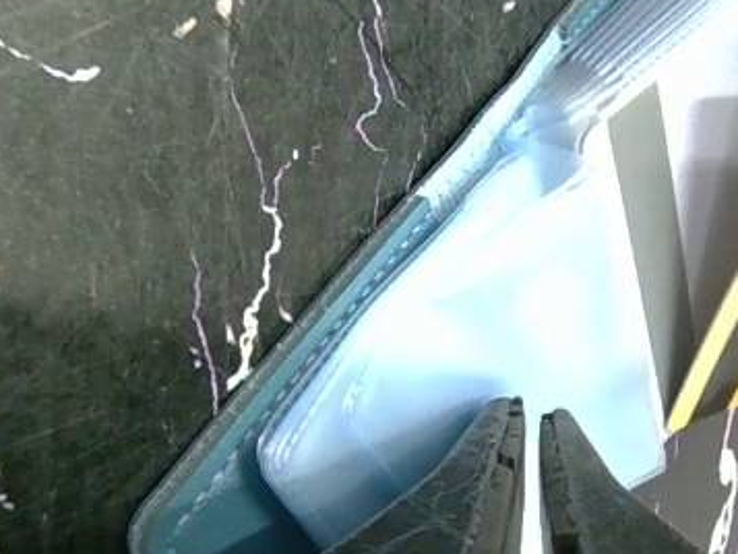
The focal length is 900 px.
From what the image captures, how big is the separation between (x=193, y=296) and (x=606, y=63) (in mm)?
78

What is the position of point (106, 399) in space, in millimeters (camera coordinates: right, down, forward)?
(-26, 13, 97)

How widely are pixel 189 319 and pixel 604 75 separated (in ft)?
0.252

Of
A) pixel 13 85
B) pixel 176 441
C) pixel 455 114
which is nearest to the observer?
pixel 13 85

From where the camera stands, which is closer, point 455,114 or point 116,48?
point 116,48

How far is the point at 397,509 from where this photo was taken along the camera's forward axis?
9.7 cm

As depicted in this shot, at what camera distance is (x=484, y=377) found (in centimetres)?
13.7

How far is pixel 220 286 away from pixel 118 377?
15 millimetres

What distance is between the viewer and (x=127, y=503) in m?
0.101

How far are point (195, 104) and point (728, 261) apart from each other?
11.8 centimetres

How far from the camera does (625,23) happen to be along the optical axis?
14.7 centimetres

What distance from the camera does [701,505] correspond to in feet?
0.895

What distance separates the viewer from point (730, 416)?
0.914 ft

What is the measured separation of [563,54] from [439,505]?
0.268 feet

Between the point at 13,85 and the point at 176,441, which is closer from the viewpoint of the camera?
the point at 13,85

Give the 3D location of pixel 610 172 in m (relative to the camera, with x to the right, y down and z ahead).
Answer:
(0.039, -0.017, 0.141)

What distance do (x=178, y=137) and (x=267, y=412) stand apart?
34 mm

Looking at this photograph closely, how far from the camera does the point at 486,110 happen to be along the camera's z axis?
0.135 metres

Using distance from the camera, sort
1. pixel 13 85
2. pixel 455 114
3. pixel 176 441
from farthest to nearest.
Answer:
pixel 455 114, pixel 176 441, pixel 13 85

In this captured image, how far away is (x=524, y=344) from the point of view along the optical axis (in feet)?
0.463

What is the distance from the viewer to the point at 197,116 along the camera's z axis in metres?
0.099

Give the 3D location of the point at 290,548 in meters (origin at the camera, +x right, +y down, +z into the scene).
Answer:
(-0.010, 0.035, 0.117)

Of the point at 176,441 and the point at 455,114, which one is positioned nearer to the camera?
the point at 176,441
